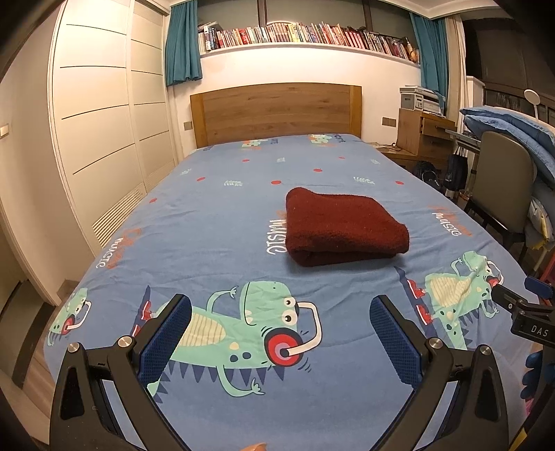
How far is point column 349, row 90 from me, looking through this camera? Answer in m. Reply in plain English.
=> About 1.585 m.
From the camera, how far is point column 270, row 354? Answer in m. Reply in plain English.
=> Looks like 0.296 m.
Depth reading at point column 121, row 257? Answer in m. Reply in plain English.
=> 0.505 m, roughly.
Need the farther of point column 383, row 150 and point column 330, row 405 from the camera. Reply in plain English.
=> I think point column 383, row 150.
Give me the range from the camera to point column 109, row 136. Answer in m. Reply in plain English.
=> The camera is 0.882 m from point column 109, row 136.
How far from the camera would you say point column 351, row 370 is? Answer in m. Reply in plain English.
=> Roughly 0.260 m from the viewpoint.
